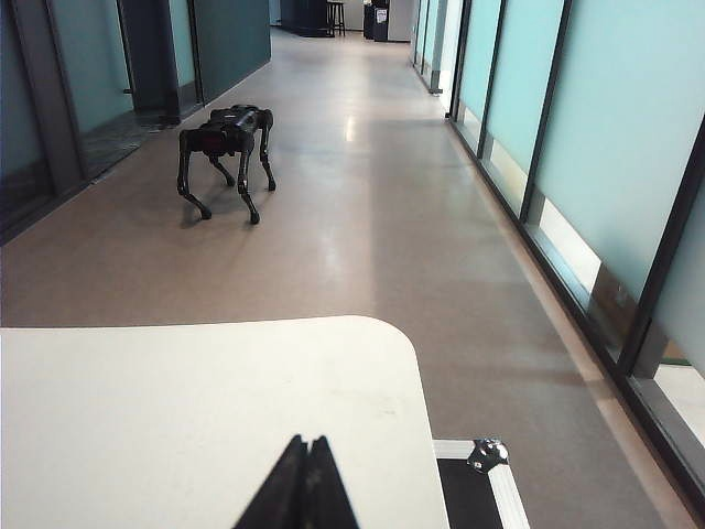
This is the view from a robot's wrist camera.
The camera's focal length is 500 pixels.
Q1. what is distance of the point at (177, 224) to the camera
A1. The camera is 210.3 centimeters from the point at (177, 224).

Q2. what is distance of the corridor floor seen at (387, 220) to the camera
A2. The camera is 220.1 centimeters from the corridor floor seen at (387, 220).

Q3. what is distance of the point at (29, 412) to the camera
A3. The camera is 31.1 centimeters from the point at (29, 412).

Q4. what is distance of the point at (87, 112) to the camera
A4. The camera is 239.0 centimeters from the point at (87, 112).

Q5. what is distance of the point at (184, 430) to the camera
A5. The camera is 30.4 centimeters from the point at (184, 430).

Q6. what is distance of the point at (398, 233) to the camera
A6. The camera is 210.7 centimeters from the point at (398, 233).

